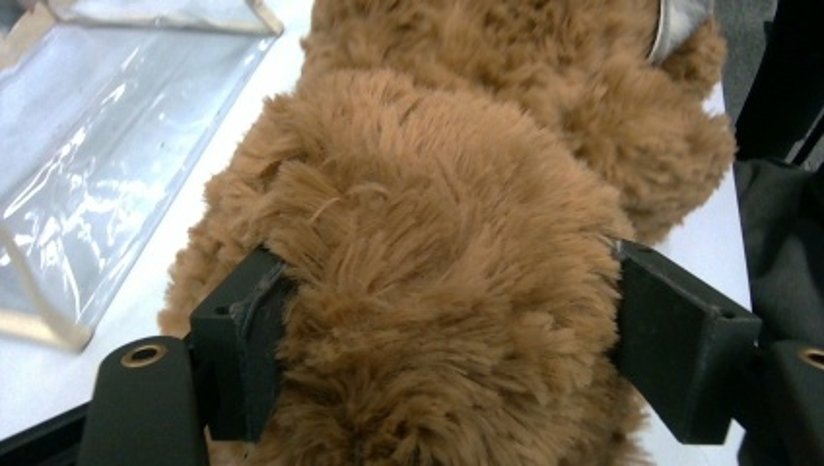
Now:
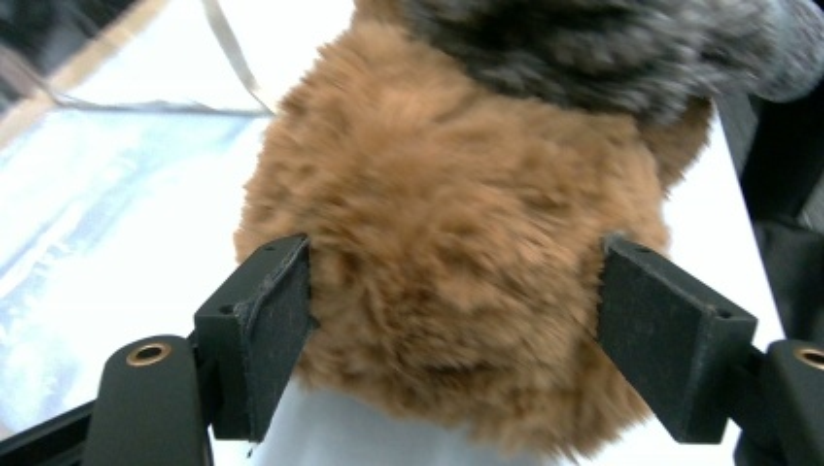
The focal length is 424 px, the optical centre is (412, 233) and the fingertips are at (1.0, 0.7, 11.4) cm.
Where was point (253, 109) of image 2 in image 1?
[257, 28]
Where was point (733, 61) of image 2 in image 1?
out of view
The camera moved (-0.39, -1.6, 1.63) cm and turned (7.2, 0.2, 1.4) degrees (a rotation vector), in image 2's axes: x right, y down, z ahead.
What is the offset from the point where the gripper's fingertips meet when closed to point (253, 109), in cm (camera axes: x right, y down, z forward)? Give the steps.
Match in image 1: (257, 28)
Lens distortion: small, but the point shifts too little to triangulate reliably
Estimated depth ≈ 30.9 cm
Right of the camera = (x − centre x) × depth / focal length = (253 − 412) × 30.9 / 424 = -11.6 cm
Down from the camera = (y − centre y) × depth / focal length = (109 − 233) × 30.9 / 424 = -9.0 cm
Offset = (right, down, depth) − fingertips = (-11.6, -9.0, 30.9) − (1.0, 0.7, 11.4) = (-12.6, -9.7, 19.5) cm
Would closing now pinch that exact spot? no
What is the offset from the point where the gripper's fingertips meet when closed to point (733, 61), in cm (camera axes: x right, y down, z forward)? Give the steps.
Match in image 1: out of view, so can't triangulate
Estimated depth ≈ 12.7 cm
Right of the camera ≈ 9.8 cm
Down from the camera ≈ -5.2 cm
Offset = (right, down, depth) − fingertips = (9.8, -5.2, 12.7) − (1.0, 0.7, 11.4) = (8.8, -5.9, 1.3) cm
Would closing now pinch that exact spot? no
